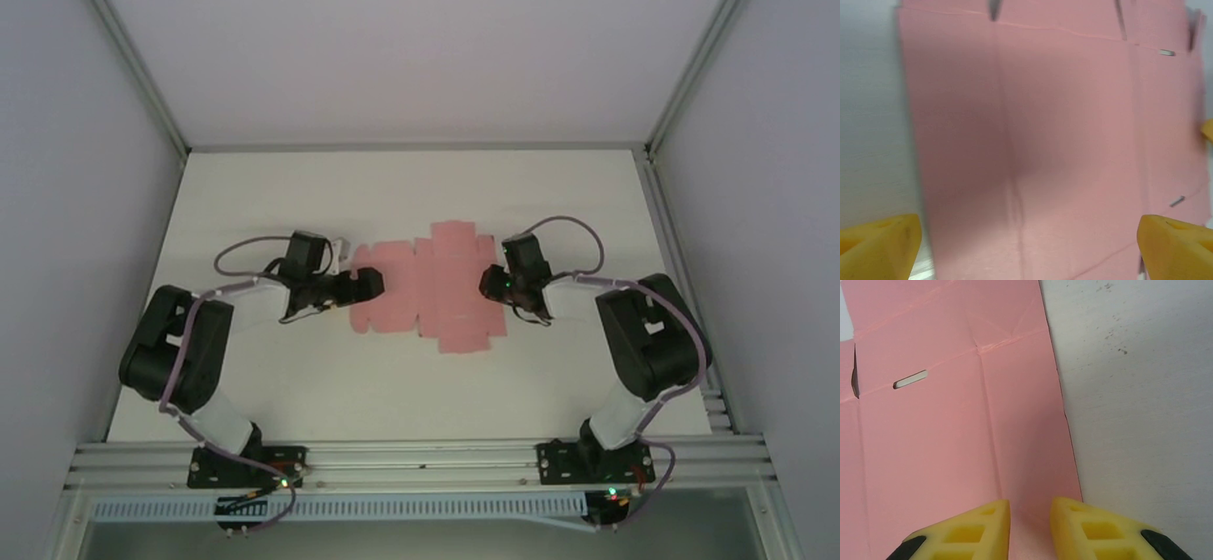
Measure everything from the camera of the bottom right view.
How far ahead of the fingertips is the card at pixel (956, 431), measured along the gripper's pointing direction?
0.026 m

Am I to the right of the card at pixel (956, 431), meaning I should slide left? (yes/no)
Yes

